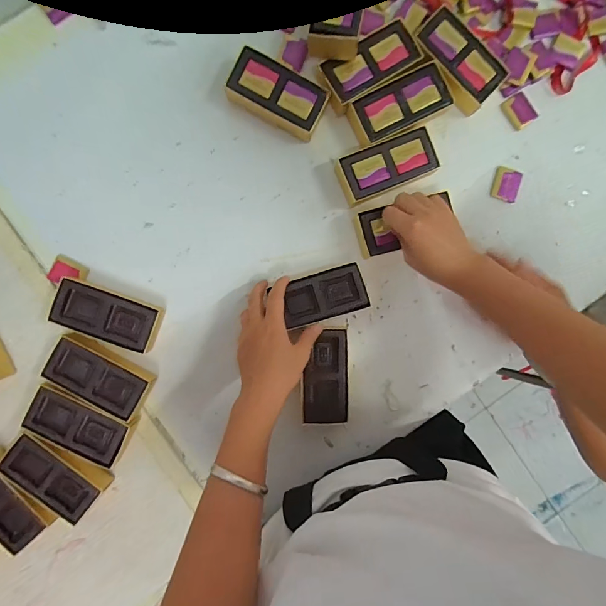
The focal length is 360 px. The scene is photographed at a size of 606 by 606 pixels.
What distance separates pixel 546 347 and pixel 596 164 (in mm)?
312

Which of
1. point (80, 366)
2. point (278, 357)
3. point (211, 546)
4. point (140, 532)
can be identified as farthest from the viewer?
point (140, 532)

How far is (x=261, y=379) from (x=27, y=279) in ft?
1.066

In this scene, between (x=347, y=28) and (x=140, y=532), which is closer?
(x=347, y=28)

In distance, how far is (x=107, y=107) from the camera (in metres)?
0.433

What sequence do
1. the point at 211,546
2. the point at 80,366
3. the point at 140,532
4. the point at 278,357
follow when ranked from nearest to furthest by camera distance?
the point at 211,546, the point at 278,357, the point at 80,366, the point at 140,532

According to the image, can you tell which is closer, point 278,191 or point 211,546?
point 211,546

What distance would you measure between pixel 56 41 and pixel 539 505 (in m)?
1.705

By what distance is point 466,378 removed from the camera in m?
0.467

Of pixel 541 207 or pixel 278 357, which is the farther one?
pixel 541 207

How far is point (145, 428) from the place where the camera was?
1.466 ft

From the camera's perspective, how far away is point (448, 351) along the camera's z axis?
0.466 m

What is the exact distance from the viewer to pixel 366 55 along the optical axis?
1.379 ft

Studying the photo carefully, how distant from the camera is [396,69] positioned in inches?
16.76

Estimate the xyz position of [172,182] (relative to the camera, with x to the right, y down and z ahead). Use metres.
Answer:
(-0.161, -0.148, 0.441)

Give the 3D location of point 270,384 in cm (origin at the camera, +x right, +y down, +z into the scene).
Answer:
(-3.3, 8.1, 35.3)

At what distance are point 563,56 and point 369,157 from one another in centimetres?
28.5

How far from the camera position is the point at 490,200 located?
462 mm

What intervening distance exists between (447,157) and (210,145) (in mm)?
301

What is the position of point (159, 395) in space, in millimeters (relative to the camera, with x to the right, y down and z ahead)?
(-179, 116, 448)

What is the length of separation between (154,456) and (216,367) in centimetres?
13.8

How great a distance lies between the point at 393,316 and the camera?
1.512 feet

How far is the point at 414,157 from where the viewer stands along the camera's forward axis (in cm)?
42.8
